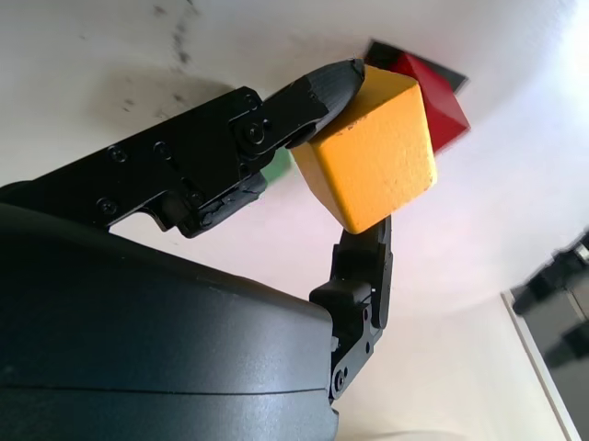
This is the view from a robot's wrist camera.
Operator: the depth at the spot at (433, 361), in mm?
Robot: 1095 millimetres.
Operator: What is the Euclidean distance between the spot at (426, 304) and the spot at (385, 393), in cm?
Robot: 37.0 centimetres.
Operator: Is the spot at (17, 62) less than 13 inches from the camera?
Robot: Yes.
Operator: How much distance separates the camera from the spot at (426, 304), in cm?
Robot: 82.7 centimetres.
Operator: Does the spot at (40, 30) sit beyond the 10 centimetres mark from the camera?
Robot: Yes.
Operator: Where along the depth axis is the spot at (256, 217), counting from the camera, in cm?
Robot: 37.0 centimetres.
